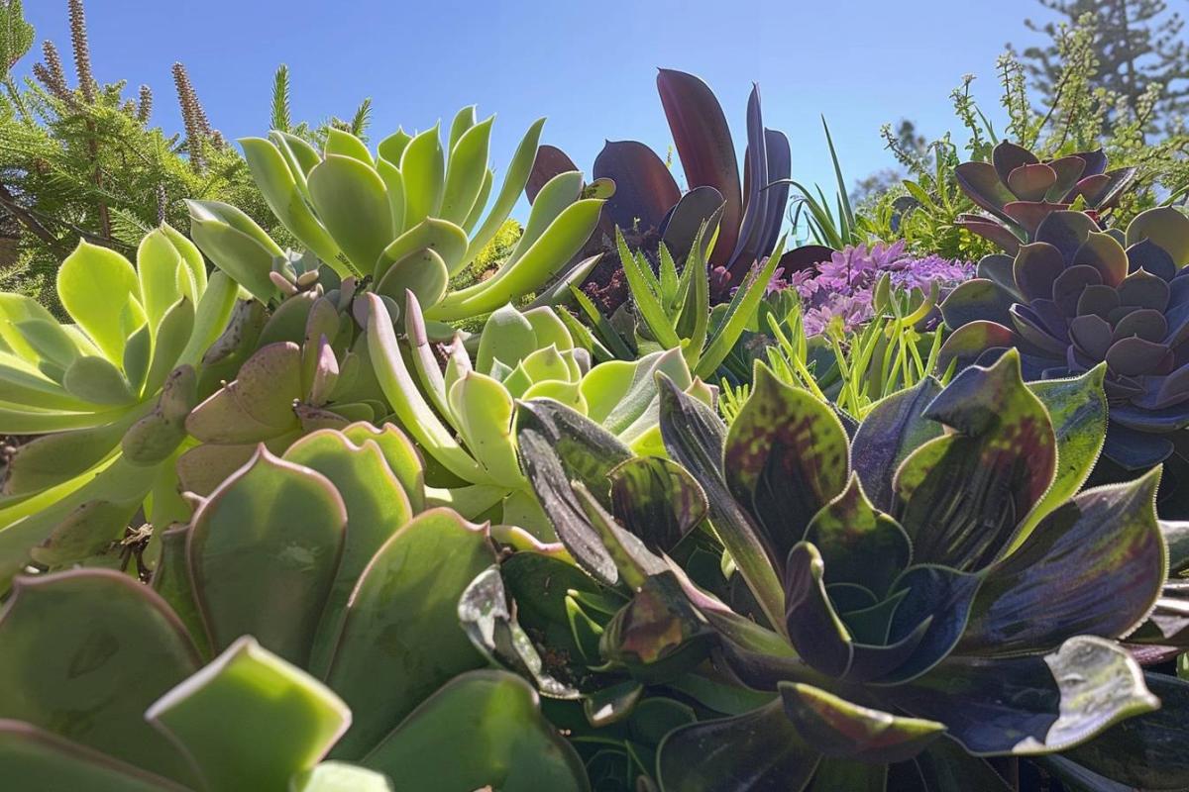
Lengthwise, the echeveria rosette at [399, 216] comes in at around 18 centimetres.
The camera is separated from the echeveria rosette at [399, 216] by 44 centimetres.
